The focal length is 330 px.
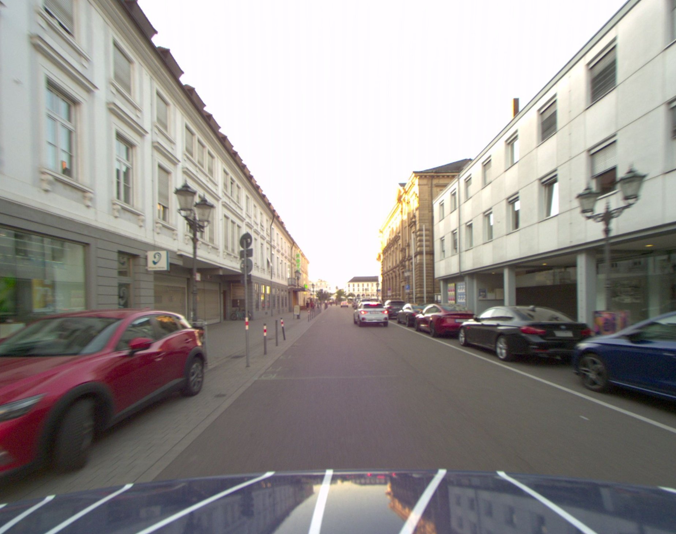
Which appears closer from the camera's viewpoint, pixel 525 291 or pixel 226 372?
pixel 226 372

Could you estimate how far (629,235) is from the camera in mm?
11972

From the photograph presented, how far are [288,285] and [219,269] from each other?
2820cm

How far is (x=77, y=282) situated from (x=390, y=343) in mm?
10358

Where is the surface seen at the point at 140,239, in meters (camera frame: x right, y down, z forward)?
(-7.20, -0.98, 12.13)

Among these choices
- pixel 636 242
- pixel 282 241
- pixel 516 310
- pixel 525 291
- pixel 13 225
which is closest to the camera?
pixel 13 225

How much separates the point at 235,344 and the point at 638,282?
17.7 meters

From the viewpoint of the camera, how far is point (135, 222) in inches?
466

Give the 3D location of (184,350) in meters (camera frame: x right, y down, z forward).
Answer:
(-2.57, 1.41, 5.38)

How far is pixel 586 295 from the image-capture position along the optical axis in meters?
14.3

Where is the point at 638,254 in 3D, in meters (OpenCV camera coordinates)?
(12.65, -0.44, 14.59)

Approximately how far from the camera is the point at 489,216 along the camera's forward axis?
23.5 meters

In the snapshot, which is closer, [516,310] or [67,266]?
[67,266]

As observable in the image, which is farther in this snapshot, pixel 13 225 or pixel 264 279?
pixel 264 279

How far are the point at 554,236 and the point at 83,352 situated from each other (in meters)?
18.0

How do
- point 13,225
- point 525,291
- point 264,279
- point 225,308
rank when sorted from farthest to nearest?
point 264,279 → point 225,308 → point 525,291 → point 13,225

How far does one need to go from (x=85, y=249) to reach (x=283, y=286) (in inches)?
1356

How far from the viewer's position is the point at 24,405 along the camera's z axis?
8.84ft

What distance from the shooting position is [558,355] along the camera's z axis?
7.26m

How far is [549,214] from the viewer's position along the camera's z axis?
17.2m

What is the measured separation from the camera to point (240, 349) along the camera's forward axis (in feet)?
39.4

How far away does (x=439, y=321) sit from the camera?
13401 millimetres

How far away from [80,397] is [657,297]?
19.6m
